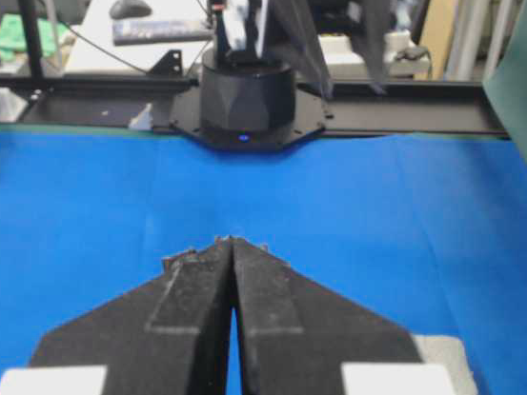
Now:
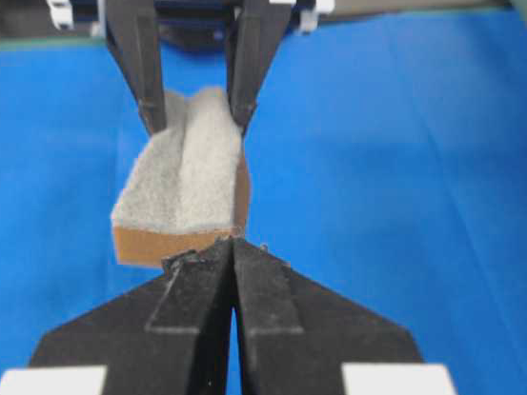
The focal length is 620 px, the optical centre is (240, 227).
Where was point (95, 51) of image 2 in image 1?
[133, 141]
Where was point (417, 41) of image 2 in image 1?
[422, 160]
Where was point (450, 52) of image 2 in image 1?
[450, 173]
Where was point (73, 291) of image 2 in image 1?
hidden
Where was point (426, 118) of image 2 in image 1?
[427, 227]
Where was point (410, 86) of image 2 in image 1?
[413, 198]
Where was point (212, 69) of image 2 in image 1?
[235, 167]
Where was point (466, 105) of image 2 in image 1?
[464, 219]
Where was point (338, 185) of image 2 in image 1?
[345, 278]
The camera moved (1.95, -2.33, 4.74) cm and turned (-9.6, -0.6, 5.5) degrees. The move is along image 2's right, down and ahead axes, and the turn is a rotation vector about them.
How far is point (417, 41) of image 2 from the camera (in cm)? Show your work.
In image 1: (422, 160)
Lens distortion: small
Without the rotation = (422, 160) rotated by (9.6, 0.6, -5.5) degrees = (423, 33)
Parallax in y = 33 - 41 = -8 px, too small to triangulate
Depth ≈ 69.1 cm
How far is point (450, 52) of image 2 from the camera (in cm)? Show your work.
In image 1: (450, 173)
Lens distortion: small
Without the rotation = (450, 173) rotated by (9.6, 0.6, -5.5) degrees = (453, 44)
Parallax in y = 44 - 52 = -8 px, too small to triangulate
Depth ≈ 67.2 cm
